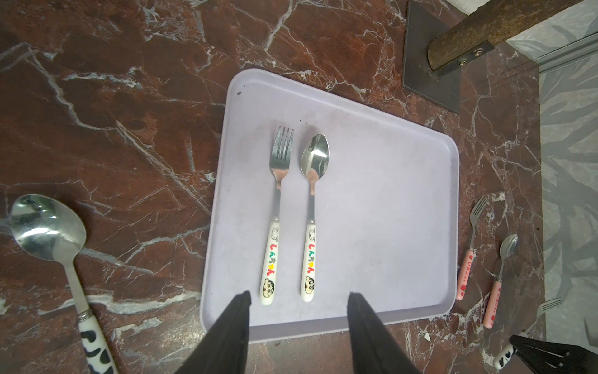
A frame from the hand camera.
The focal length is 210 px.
Which way is the fork seen at (275, 219) from the gripper, left or right? -> Left.
How far ahead, along the approach direction, is the fork seen at (275, 219) from the gripper fingers? Roughly is fine. Write numbers in words. -> Thirteen centimetres.
Tell me whether the cow-patterned spoon seen at (49, 223) sits left of the fingers. -> Yes.
How far away from the viewer does the cow-patterned spoon seen at (49, 223) sit? Roughly is fine. Write numbers in words. -> Fifteen centimetres.
